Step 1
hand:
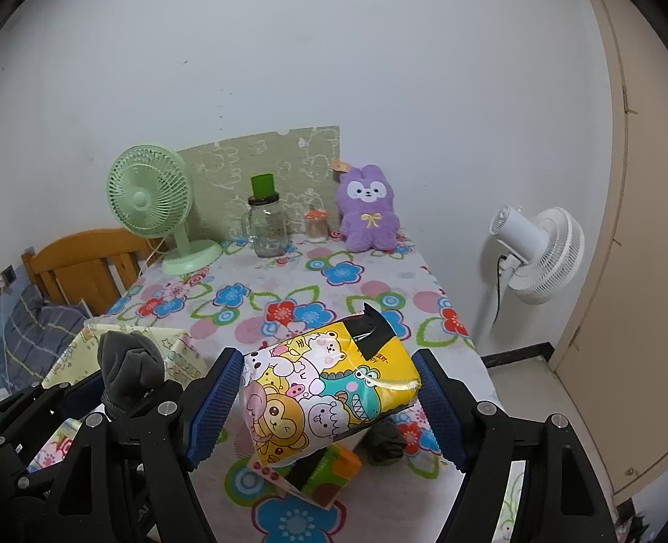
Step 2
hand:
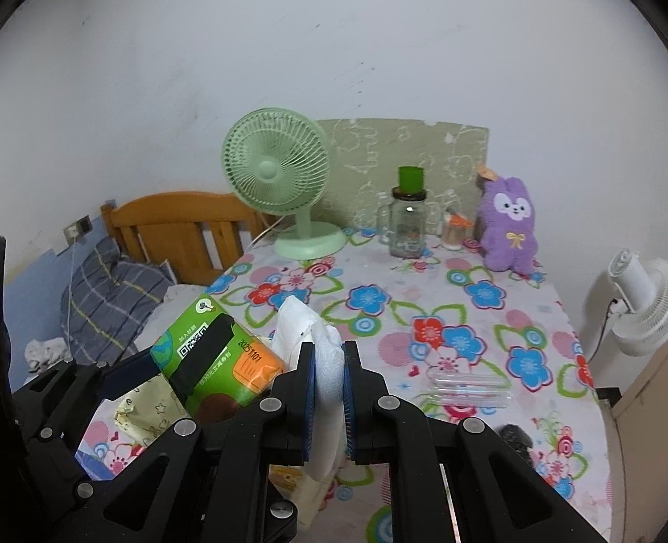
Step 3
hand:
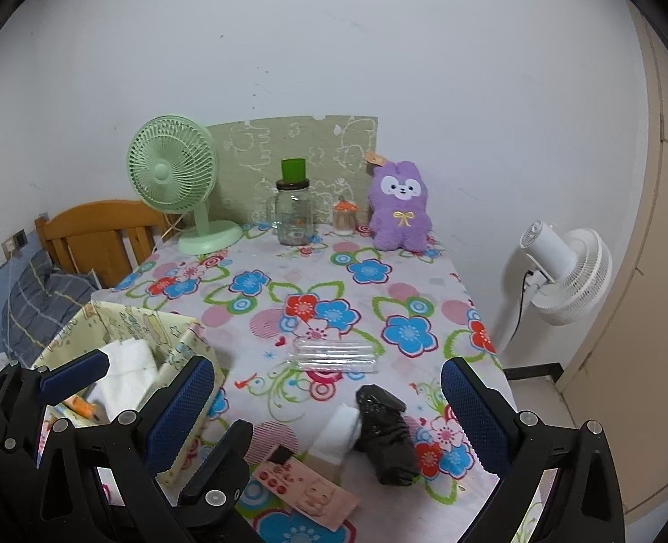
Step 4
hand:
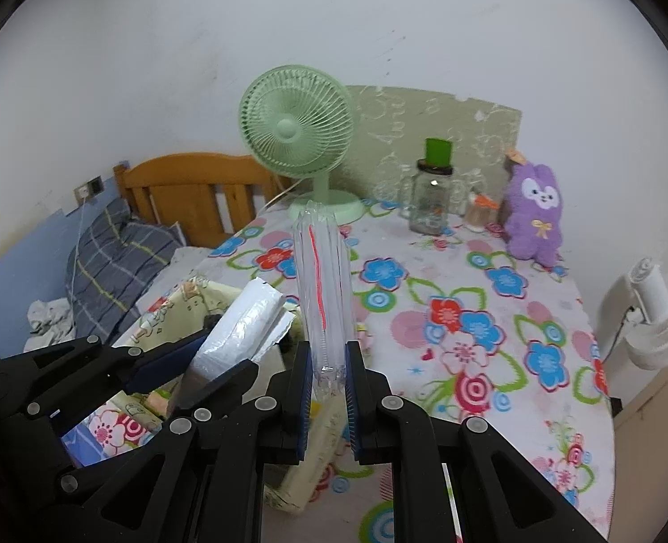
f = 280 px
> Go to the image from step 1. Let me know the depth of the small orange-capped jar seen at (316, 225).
approx. 66.2 centimetres
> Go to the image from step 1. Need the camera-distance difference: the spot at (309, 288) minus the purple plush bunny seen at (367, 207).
approx. -9.9 centimetres
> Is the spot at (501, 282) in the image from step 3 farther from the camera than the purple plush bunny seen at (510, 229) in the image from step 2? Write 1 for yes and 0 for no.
1
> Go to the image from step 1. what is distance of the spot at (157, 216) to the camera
approx. 48.5 centimetres
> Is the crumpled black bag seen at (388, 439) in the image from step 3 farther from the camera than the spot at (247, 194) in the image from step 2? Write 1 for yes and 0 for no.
0
